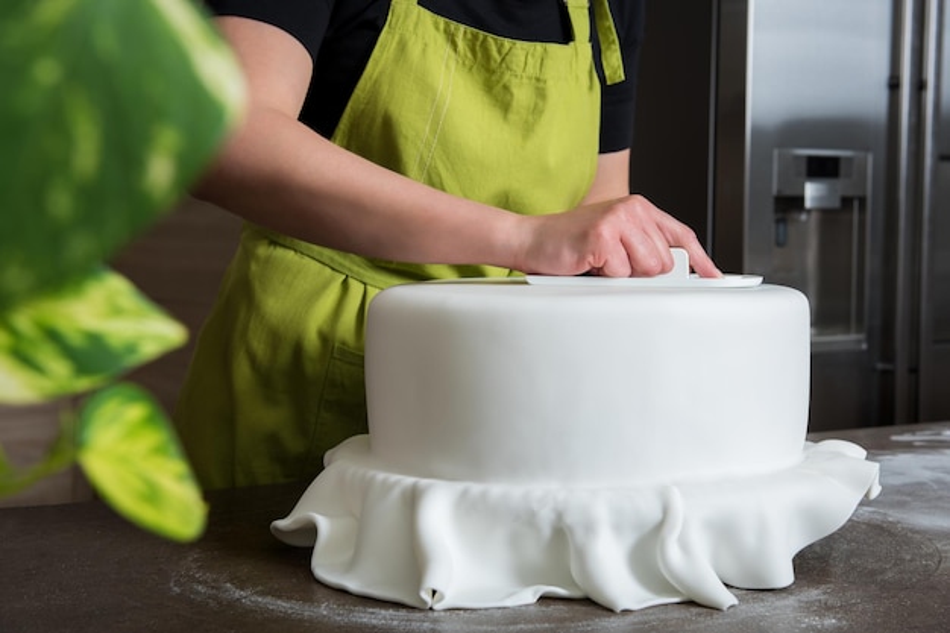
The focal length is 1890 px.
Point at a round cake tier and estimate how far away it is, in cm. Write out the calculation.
Pixel: (585, 383)
Edges: (366, 380), (806, 380)
Size in pixels = 806 - 366 = 440 px
Real size ~ 27.4 cm
Distance from the camera = focal length * real size / size in pixels = 1890 * 27.4 / 440 = 117.7 cm
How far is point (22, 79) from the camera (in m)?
0.542
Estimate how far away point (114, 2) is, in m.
0.545
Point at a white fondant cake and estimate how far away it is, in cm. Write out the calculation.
Pixel: (578, 447)
Edges: (273, 524), (856, 447)
Size in pixels = sqrt((856 - 273)**2 + (524 - 447)**2) = 588 px
Real size ~ 36.5 cm
Distance from the camera = focal length * real size / size in pixels = 1890 * 36.5 / 588 = 117.3 cm
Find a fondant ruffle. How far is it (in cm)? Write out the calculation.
Pixel: (568, 532)
Edges: (286, 541), (877, 491)
Size in pixels = sqrt((877 - 286)**2 + (541 - 491)**2) = 593 px
Real size ~ 36.6 cm
Distance from the camera = focal length * real size / size in pixels = 1890 * 36.6 / 593 = 116.7 cm
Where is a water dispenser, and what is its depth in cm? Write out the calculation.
Pixel: (824, 239)
Edges: (814, 149), (836, 348)
Size in pixels = sqrt((836 - 814)**2 + (348 - 149)**2) = 200 px
Real size ~ 29.7 cm
Distance from the camera = focal length * real size / size in pixels = 1890 * 29.7 / 200 = 280.7 cm
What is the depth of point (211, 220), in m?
2.833
